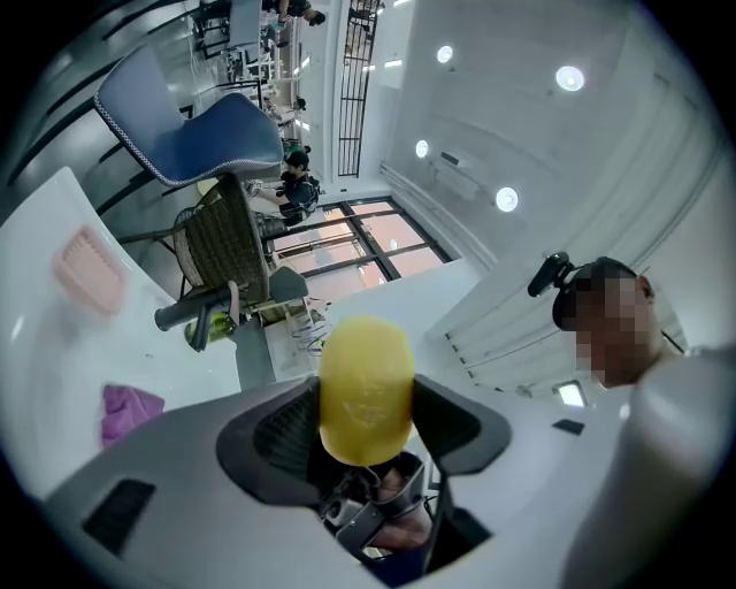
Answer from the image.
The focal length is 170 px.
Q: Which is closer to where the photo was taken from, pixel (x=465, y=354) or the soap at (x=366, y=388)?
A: The soap at (x=366, y=388) is nearer.
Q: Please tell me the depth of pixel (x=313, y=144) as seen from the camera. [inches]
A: That's 151.8 in.
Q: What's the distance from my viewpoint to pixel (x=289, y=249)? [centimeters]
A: 374.0 cm from the camera.
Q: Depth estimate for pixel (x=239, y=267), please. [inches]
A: Roughly 18.5 in.
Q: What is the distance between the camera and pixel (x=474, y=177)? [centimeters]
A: Somewhere near 319.9 cm.
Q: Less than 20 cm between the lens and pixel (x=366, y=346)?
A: yes
